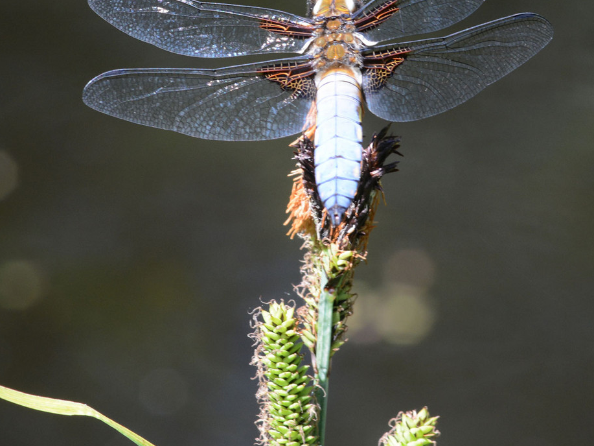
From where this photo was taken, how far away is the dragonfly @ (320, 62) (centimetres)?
about 12.6 cm

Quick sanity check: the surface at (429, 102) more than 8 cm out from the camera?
yes

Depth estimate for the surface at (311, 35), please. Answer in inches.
about 5.1 in

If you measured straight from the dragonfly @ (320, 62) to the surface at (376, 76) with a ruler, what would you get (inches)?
about 0.4 in

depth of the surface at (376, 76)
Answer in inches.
about 5.1 in

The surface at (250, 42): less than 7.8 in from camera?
yes

